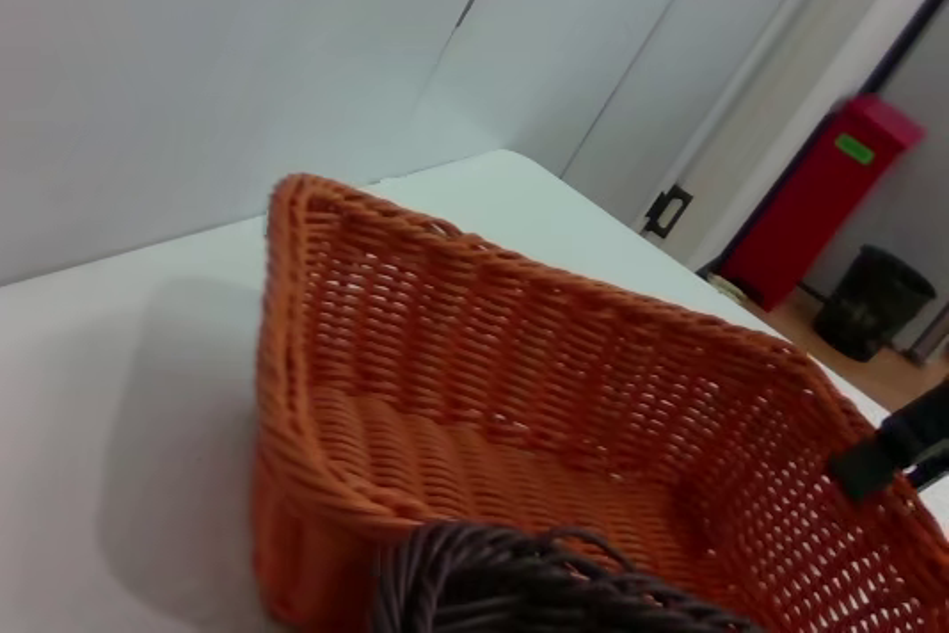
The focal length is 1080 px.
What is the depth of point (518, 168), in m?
0.90
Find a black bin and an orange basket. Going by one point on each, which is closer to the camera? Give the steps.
Black bin: at (875, 301), depth ≈ 308.8 cm
Orange basket: at (521, 402), depth ≈ 54.5 cm
Compare the depths: 54.5 < 308.8
Closer: orange basket
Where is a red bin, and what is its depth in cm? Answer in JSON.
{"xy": [827, 198], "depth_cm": 298.6}
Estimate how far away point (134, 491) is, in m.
0.43
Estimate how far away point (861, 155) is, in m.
2.91
